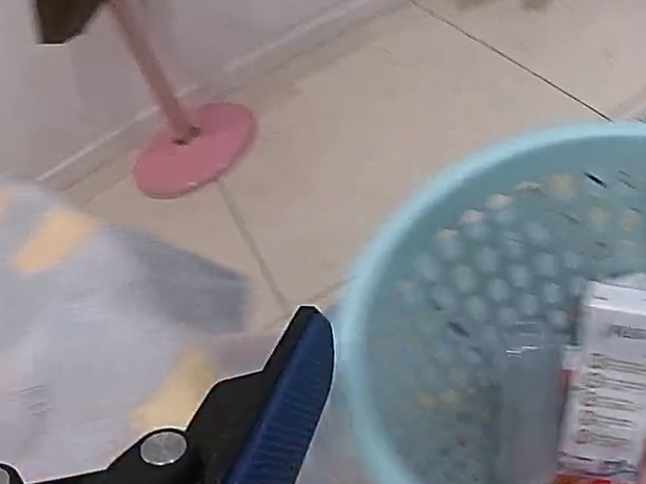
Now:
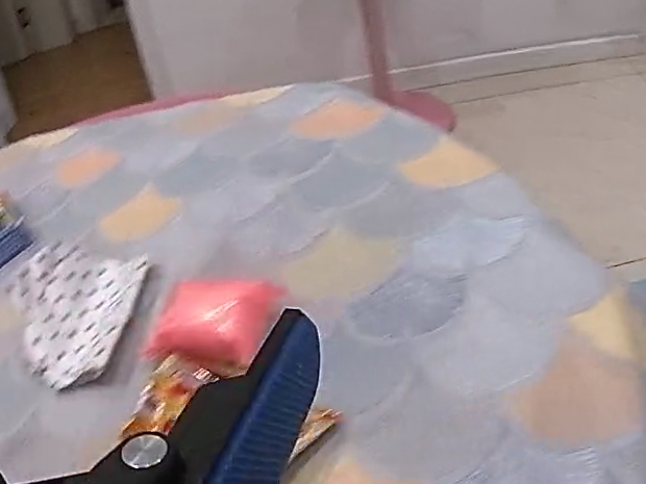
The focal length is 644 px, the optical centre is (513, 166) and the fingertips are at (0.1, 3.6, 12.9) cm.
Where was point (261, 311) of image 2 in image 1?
out of view
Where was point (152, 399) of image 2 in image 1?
out of view
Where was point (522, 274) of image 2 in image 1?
[95, 365]
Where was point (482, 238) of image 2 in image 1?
[66, 328]
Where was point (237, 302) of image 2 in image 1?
out of view
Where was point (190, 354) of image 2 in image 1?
out of view
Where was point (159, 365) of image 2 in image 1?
out of view
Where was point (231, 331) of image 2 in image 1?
out of view
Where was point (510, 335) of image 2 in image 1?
[72, 447]
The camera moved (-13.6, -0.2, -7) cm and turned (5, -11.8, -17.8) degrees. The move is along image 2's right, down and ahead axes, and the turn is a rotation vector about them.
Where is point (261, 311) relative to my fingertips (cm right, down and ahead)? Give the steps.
In image 1: out of view, so can't triangulate
Estimated depth ~ 25.9 cm
Right of the camera ~ -11.0 cm
Down from the camera ~ 6.3 cm
From the fingertips = (right, down, depth) - fingertips = (-11.0, 6.3, 25.9) - (0.1, 3.6, 12.9) = (-11.1, 2.7, 13.0) cm
Between the fingers? no
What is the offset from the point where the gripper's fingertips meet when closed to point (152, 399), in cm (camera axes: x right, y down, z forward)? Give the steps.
In image 1: out of view, so can't triangulate
Estimated depth ~ 22.8 cm
Right of the camera ~ -15.3 cm
Down from the camera ~ 9.9 cm
From the fingertips = (right, down, depth) - fingertips = (-15.3, 9.9, 22.8) - (0.1, 3.6, 12.9) = (-15.4, 6.3, 9.9) cm
Between the fingers? no
